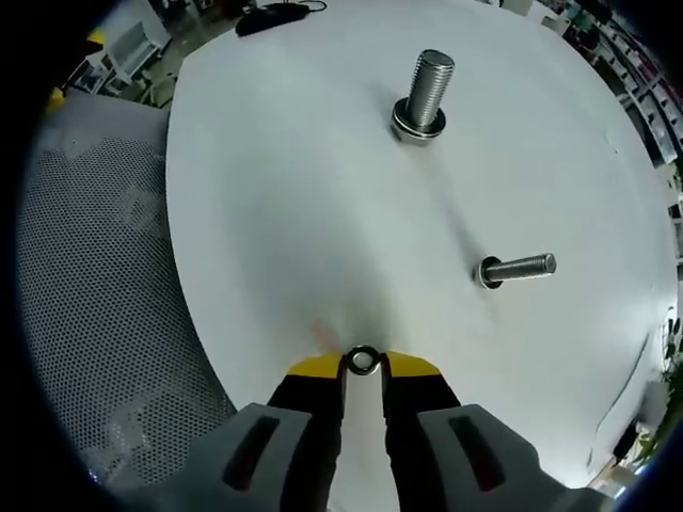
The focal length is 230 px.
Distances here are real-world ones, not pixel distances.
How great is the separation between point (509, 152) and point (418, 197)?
94 millimetres

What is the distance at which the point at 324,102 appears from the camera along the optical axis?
0.140m

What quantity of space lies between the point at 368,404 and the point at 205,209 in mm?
166

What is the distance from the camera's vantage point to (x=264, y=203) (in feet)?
0.424

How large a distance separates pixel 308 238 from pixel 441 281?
0.078 meters

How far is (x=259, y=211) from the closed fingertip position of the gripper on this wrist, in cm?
10.6

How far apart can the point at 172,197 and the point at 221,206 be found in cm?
6.1

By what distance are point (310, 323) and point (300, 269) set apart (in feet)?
0.101

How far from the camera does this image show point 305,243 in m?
0.124

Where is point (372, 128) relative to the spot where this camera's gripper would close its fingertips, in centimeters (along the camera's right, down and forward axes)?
(0.2, -13.9, 0.6)

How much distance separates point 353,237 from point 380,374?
7.9 cm

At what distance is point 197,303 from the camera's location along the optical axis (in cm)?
12.2

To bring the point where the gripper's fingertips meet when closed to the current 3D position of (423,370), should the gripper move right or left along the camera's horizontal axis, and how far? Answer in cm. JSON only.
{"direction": "right", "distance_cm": 1.9}

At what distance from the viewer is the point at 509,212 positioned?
122 mm

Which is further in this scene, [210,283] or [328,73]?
[328,73]

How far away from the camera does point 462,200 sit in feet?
0.408

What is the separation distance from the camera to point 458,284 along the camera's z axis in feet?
0.383

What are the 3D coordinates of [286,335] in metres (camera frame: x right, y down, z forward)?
(-0.037, 0.047, 0.117)

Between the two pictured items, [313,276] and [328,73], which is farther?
[328,73]

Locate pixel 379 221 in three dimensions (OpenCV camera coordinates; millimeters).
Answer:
(15, -18, 124)

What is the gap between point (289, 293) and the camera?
0.394ft

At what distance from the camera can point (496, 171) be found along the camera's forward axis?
0.126 metres

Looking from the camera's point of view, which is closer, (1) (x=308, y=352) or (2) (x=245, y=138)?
(1) (x=308, y=352)

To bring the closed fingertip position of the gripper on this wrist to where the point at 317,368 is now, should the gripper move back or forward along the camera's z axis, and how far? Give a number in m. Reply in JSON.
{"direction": "back", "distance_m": 0.040}

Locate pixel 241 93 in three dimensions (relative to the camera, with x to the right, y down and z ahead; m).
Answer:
(-0.102, -0.147, 0.148)
